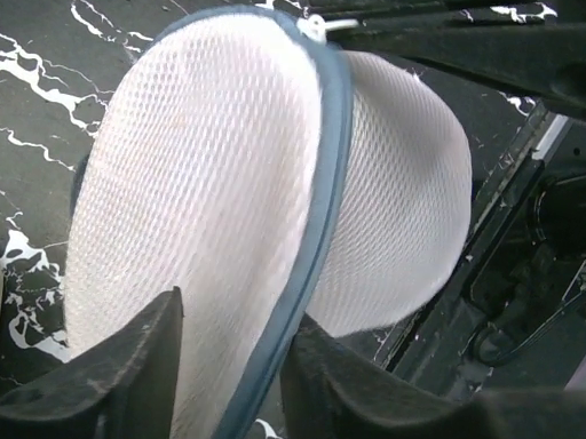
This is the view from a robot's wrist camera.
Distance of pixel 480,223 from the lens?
About 40 centimeters
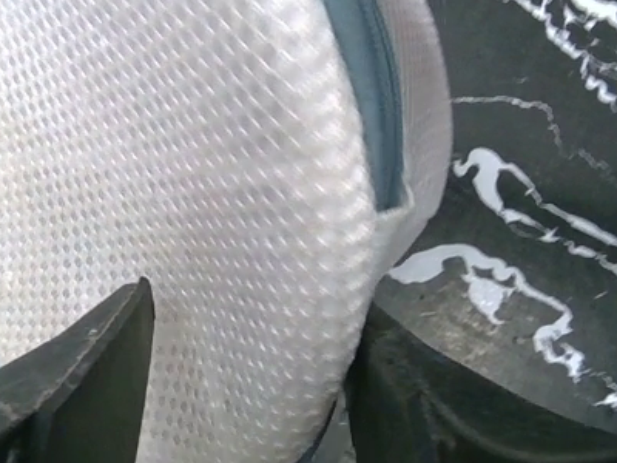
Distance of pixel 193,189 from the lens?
About 12 centimeters
